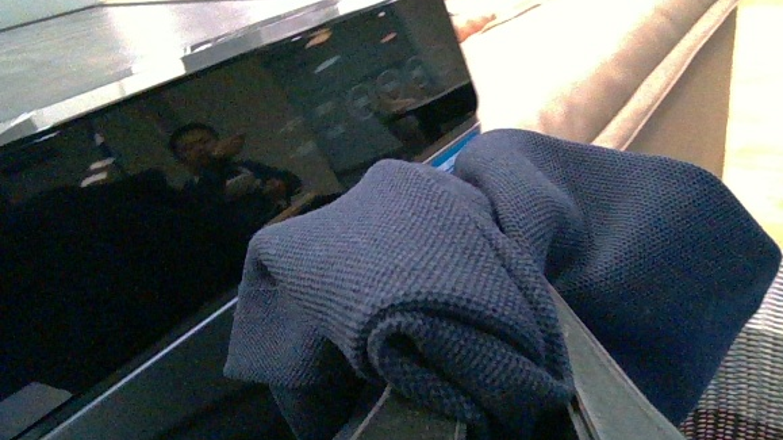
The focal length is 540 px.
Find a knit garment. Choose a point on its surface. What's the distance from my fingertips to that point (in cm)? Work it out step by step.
Where the fingertips would meet: at (486, 279), depth ~ 10.2 cm
Knit garment: at (410, 284), depth ~ 6.1 cm
Forward = object depth - fingertip depth = 6.1 - 10.2 = -4.1 cm
Right of the fingertips ~ -1.3 cm
Down from the fingertips ~ -0.7 cm
Distance = sqrt(forward**2 + right**2 + down**2) = sqrt((-4.1)**2 + (-1.3)**2 + (-0.7)**2) = 4.4 cm
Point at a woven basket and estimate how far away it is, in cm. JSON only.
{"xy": [782, 402], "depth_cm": 73.4}
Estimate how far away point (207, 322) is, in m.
0.24
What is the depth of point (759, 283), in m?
0.10
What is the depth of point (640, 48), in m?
0.77
